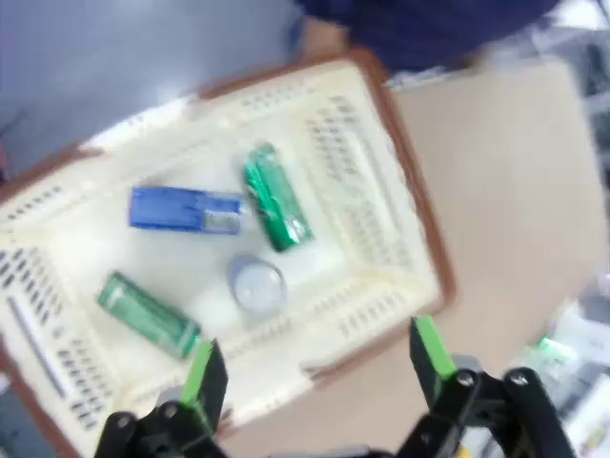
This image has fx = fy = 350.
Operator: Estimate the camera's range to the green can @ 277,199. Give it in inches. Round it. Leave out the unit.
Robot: 16
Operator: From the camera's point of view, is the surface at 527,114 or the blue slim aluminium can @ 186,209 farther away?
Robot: surface at 527,114
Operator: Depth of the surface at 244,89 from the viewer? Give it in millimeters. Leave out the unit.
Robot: 254
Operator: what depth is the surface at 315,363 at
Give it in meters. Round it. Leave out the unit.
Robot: 0.27
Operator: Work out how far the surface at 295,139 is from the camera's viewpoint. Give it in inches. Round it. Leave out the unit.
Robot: 17
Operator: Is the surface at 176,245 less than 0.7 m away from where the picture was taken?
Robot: Yes.
